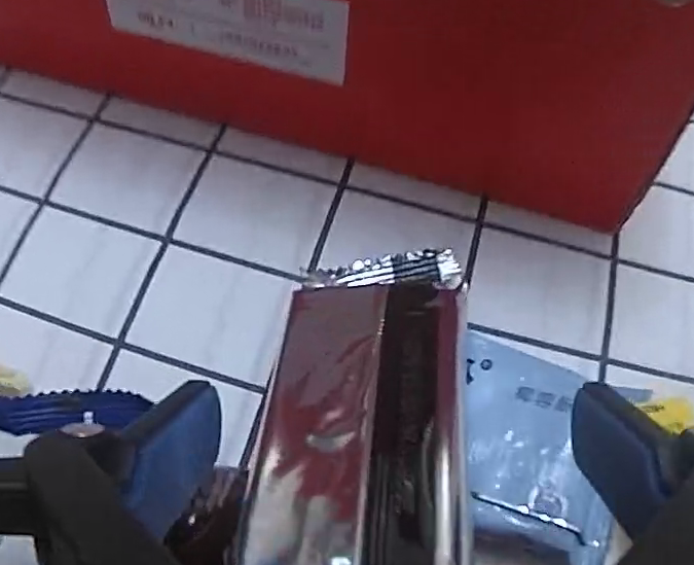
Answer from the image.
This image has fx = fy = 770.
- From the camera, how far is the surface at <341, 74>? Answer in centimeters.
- 22.2 cm
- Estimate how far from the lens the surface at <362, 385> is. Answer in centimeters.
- 13.5 cm
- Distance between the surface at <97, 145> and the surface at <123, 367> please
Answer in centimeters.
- 8.6 cm
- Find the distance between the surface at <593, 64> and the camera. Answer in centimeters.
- 18.6 cm
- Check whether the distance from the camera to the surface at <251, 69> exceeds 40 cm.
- no
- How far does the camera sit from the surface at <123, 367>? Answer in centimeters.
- 21.9 cm
